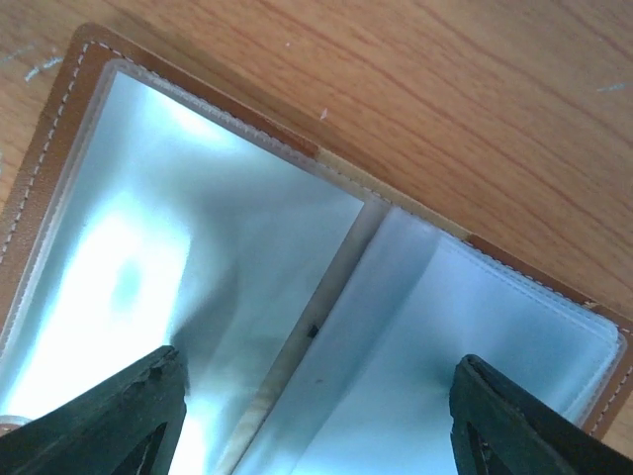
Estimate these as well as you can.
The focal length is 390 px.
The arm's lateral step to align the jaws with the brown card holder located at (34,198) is 7 centimeters left.
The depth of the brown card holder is 10 centimeters.
